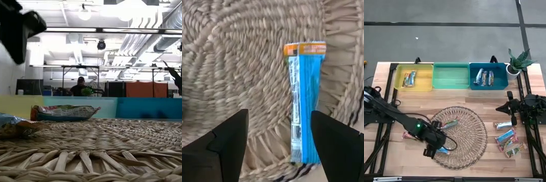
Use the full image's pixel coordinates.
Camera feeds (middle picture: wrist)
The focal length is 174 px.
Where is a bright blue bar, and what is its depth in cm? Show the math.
Pixel: (305, 98)
Endpoints: (305, 43), (305, 163)
Size in pixels = 163 − 43 = 120 px
Real size ≈ 12.1 cm
Distance from the camera = focal length × real size ÷ size in pixels = 174 × 12.1 ÷ 120 = 17.5 cm
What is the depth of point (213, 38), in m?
0.184
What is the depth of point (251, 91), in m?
0.186
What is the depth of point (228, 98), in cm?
18.7
